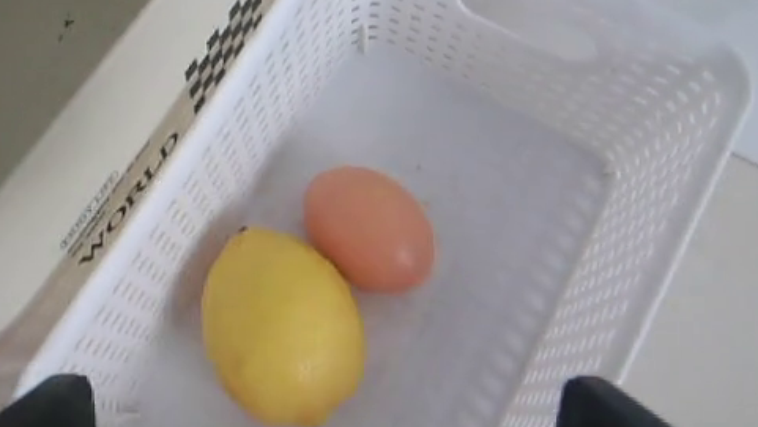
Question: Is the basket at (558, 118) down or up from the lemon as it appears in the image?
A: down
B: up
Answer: B

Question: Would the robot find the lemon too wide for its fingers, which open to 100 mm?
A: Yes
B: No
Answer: B

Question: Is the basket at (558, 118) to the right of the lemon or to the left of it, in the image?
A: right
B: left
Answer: A

